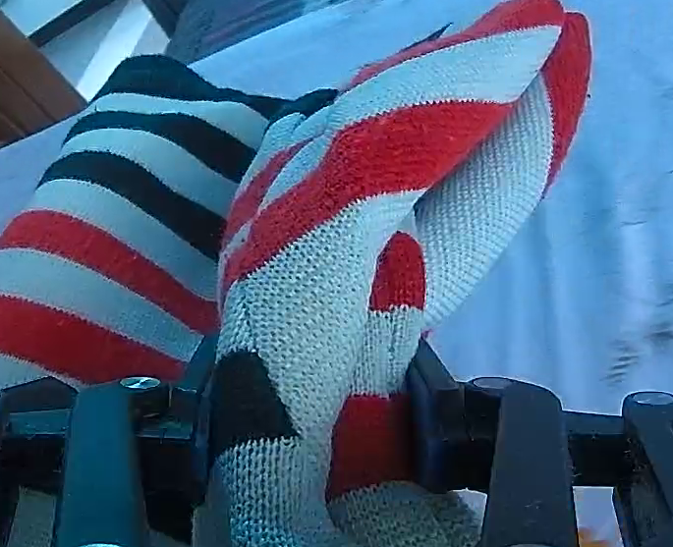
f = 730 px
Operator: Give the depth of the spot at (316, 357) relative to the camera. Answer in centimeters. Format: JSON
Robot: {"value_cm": 10.1}
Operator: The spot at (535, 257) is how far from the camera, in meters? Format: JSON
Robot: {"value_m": 0.294}
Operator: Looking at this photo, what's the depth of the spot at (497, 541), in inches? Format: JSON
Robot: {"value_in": 2.5}
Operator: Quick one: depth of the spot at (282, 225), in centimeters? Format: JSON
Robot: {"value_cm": 10.7}
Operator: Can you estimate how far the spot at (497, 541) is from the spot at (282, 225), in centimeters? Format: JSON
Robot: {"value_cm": 5.8}
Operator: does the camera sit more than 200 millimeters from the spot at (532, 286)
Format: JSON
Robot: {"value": true}
